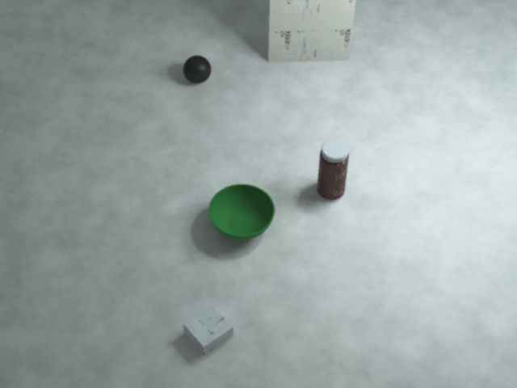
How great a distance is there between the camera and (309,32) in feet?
8.261

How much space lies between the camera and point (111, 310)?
2.143m

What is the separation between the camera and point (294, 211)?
230.5 cm

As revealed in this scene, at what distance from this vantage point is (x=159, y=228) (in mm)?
2272

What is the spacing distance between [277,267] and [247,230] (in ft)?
0.360

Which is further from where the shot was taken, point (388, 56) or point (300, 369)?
point (388, 56)

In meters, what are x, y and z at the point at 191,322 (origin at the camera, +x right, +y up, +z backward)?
(-0.132, -0.250, -2.091)

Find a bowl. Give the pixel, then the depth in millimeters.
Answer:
(241,211), 2297 millimeters

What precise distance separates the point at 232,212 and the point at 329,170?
0.230 meters

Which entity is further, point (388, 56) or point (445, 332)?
point (388, 56)

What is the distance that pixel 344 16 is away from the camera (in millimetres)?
2484

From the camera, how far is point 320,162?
88.64 inches

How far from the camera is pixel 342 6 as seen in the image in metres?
2.459

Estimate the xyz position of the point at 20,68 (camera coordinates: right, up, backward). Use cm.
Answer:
(-57.0, 30.1, -256.7)

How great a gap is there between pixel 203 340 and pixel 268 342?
0.432 feet

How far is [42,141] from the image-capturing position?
2.422 metres

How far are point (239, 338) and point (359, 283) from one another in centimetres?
27.8

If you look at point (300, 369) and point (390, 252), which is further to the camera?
point (390, 252)
